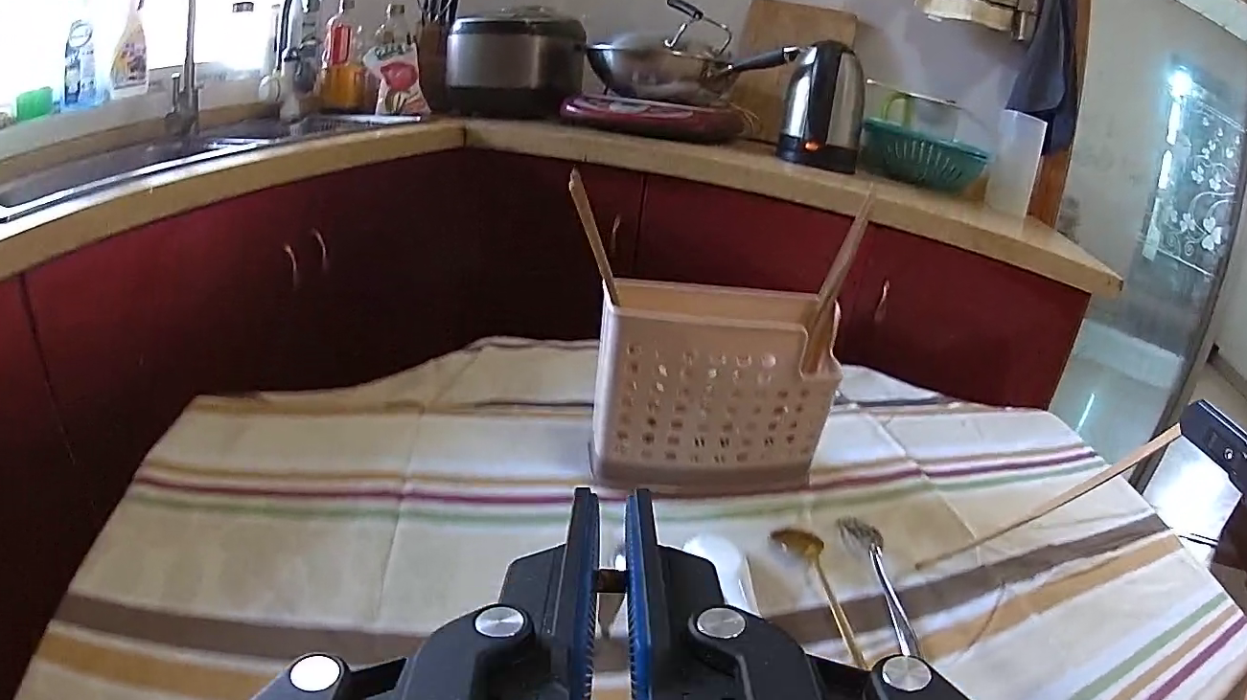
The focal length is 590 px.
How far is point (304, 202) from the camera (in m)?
0.70
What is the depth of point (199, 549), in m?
0.32
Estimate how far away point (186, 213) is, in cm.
53.1
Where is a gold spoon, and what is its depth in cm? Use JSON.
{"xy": [806, 546], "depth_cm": 40.2}
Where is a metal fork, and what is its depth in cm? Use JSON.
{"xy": [860, 537], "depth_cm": 41.6}
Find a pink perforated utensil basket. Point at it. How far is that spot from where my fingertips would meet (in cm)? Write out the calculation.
Where the fingertips would meet: at (612, 516), depth ≈ 13.1 cm
Pink perforated utensil basket: at (705, 395), depth ≈ 41.5 cm
Ahead = object depth - fingertip depth = 41.5 - 13.1 = 28.4 cm
Right of the fingertips ≈ 6.5 cm
Down from the fingertips ≈ -1.2 cm
Total distance = √(ahead² + right² + down²) = √(28.4² + 6.5² + (-1.2)²) = 29.2 cm
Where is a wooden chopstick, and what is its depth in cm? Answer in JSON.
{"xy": [1008, 529], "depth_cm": 42.5}
